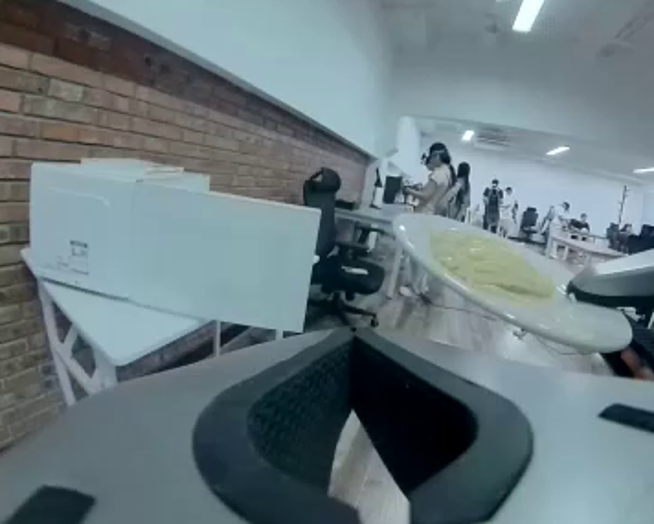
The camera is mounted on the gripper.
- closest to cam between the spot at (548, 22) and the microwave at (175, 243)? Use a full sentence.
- Comparing how far the spot at (548, 22) and the microwave at (175, 243) are from the camera, the nearer is the microwave at (175, 243).
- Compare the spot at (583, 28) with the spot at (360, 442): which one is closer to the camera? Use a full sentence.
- Depth-wise, of the spot at (583, 28) and the spot at (360, 442), the nearer is the spot at (360, 442).
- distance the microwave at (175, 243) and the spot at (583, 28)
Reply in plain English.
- Straight-line distance, the microwave at (175, 243) to the spot at (583, 28): 4.08 metres.
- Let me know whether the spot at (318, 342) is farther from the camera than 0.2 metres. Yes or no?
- No.
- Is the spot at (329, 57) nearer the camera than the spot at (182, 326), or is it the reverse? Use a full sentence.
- Looking at the spot at (329, 57) and the spot at (182, 326), the camera sits closer to the spot at (182, 326).
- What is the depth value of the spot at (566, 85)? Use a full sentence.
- The camera is separated from the spot at (566, 85) by 2.23 metres.
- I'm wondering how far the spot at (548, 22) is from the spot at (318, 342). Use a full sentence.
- The direct distance between the spot at (318, 342) and the spot at (548, 22) works out to 3.89 metres.
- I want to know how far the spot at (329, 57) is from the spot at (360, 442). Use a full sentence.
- The 3D distance between the spot at (329, 57) and the spot at (360, 442) comes to 2.24 metres.
